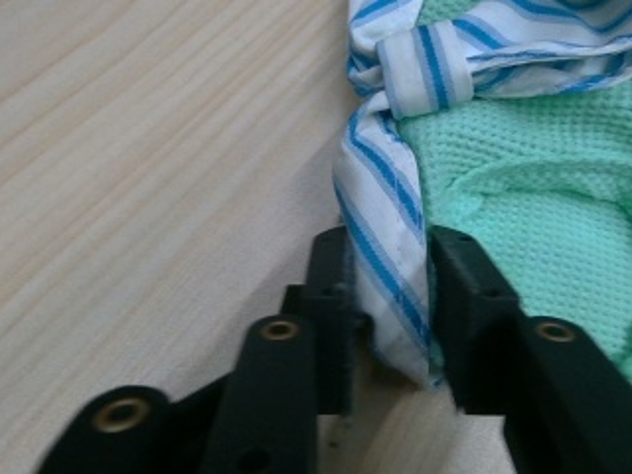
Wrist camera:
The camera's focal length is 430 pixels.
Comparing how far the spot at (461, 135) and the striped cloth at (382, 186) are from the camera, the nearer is the striped cloth at (382, 186).
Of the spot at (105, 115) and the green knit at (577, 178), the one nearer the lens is the green knit at (577, 178).
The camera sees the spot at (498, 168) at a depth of 11.2 centimetres.
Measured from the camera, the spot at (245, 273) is 11.7 centimetres away.
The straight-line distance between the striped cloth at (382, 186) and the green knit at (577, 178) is 6.6 centimetres.
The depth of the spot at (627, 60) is 9.8 centimetres.
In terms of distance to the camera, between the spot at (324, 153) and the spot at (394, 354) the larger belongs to the spot at (324, 153).
